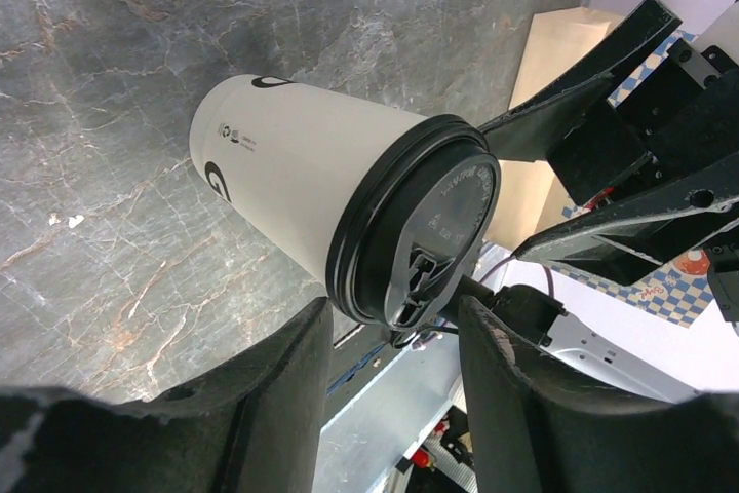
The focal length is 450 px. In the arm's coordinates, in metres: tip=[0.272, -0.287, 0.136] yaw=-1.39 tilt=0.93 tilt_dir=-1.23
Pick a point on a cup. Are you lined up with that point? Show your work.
Cup: pixel (307, 154)
Spot straight below the gripper: (372, 291)
Error right in the image ~ 0.015 m, after correcting for the viewing angle (in raw pixels, the point is left of the landing spot)
Error up in the image ~ 0.032 m
Image right, in the arm's axes = (cos(yaw), sin(yaw)) = (cos(-1.39), sin(-1.39)) = (0.180, -0.984)
Image up, in the arm's axes = (-sin(yaw), cos(yaw)) = (0.984, 0.180)
Move = error right * image right + error up * image up = 0.015 * (0.180, -0.984) + 0.032 * (0.984, 0.180) = (0.034, -0.009) m
New position = tip + move = (0.272, -0.287) + (0.034, -0.009) = (0.306, -0.296) m
Distance to move = sqrt(0.034**2 + (-0.009)**2) = 0.035 m
Lined up (within 0.02 m)? 0.035 >= 0.02, so no
